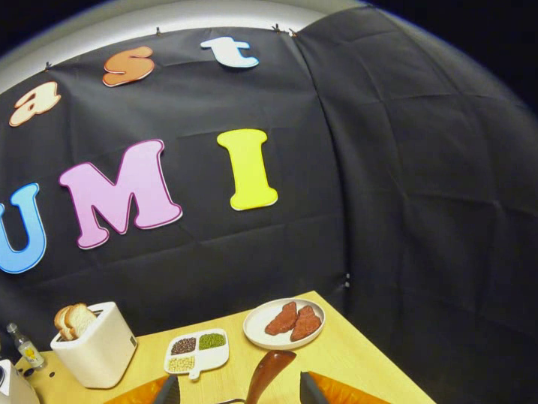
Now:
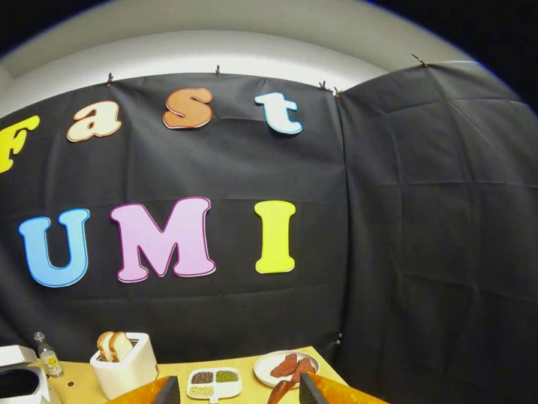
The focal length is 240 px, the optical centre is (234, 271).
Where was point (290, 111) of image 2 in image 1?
[242, 49]
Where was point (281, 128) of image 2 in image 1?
[234, 63]
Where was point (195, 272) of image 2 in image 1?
[160, 221]
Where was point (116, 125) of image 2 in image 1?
[56, 98]
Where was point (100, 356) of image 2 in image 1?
[61, 336]
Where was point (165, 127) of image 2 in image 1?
[106, 87]
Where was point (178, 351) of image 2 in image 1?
[158, 317]
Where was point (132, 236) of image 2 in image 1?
[84, 197]
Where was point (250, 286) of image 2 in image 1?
[227, 227]
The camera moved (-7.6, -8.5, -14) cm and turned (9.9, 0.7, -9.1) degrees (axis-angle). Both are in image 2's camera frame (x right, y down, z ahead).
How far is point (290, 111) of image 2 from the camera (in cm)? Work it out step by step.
In image 1: (242, 49)
Lens distortion: too large to triangulate
Estimated depth ≈ 82.2 cm
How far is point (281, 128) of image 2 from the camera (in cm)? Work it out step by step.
In image 1: (234, 63)
Lens distortion: too large to triangulate
Estimated depth ≈ 82.6 cm
